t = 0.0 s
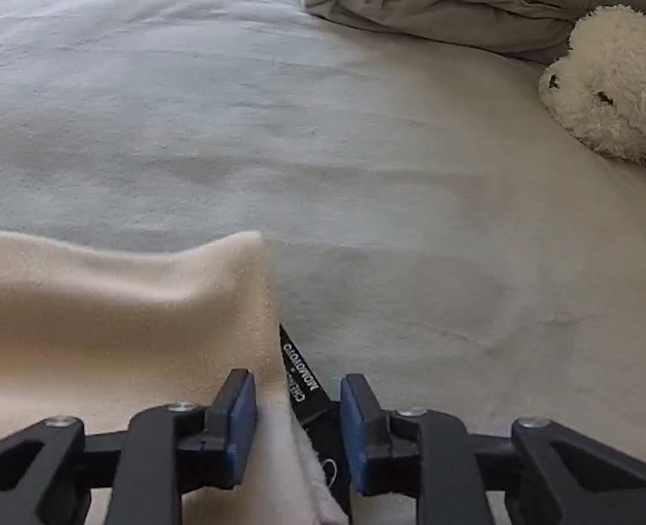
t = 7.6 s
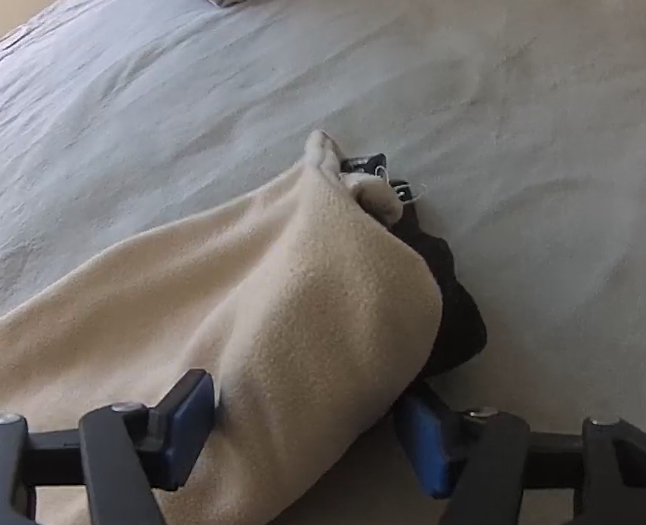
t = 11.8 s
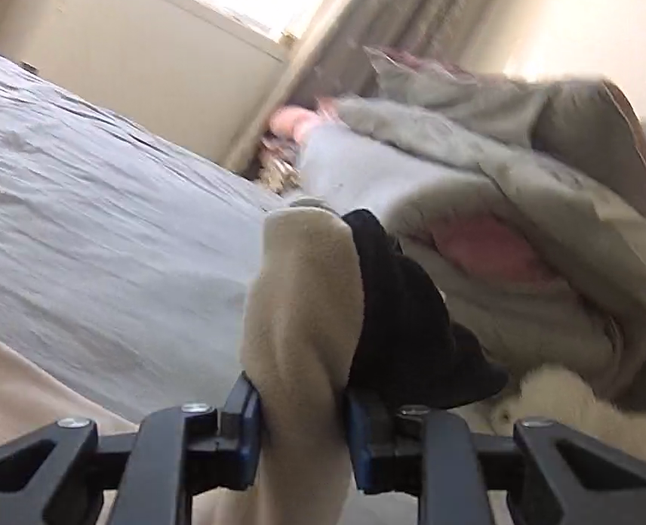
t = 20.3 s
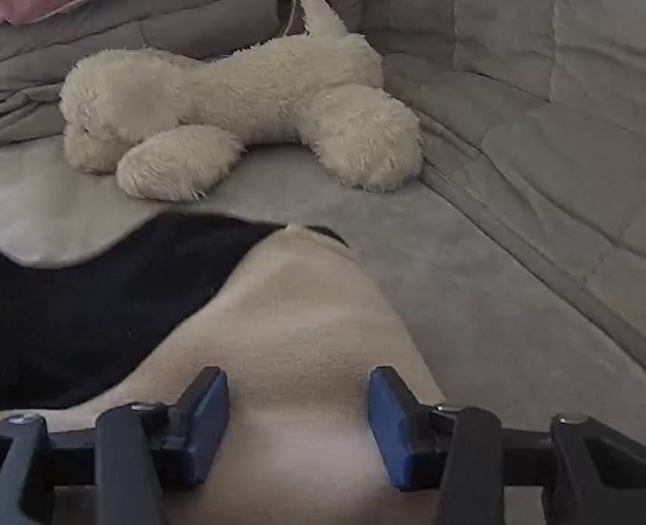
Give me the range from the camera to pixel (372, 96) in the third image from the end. About 0.300 m from the camera.
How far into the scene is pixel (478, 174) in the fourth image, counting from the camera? 0.361 m or so.
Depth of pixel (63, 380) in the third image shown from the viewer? Somewhere near 0.284 m.
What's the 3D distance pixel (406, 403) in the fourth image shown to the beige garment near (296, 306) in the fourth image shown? I get 0.063 m.
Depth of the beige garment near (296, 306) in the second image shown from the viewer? The camera is 0.123 m from the beige garment near (296, 306) in the second image shown.
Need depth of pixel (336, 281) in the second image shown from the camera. 0.124 m, roughly.
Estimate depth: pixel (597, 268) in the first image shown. Estimated at 0.270 m.
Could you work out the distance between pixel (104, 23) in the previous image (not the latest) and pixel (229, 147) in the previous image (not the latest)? Estimated: 0.792 m.
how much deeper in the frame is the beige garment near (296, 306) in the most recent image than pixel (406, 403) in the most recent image The beige garment near (296, 306) in the most recent image is 0.056 m farther back.
